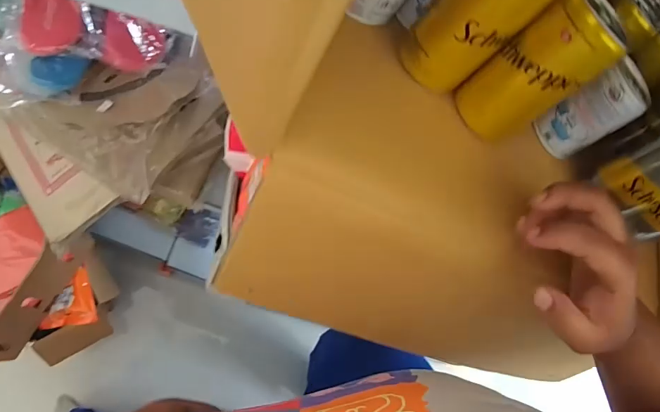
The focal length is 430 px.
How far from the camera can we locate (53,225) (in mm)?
475

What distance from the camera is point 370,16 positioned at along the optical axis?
285 mm

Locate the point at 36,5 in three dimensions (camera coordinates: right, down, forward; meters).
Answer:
(-0.340, -0.257, 0.393)

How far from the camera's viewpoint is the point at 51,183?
0.48 metres

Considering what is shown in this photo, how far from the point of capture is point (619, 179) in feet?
0.97

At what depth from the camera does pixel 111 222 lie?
834 mm

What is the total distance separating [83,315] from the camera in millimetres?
692

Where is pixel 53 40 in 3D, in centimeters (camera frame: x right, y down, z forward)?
(-30.3, -19.7, 39.1)

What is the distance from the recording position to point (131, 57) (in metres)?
0.45

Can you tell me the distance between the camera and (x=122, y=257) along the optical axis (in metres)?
0.89

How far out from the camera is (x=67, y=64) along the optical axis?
1.372 feet

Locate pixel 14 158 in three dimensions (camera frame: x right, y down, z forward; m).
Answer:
(-0.421, -0.075, 0.469)
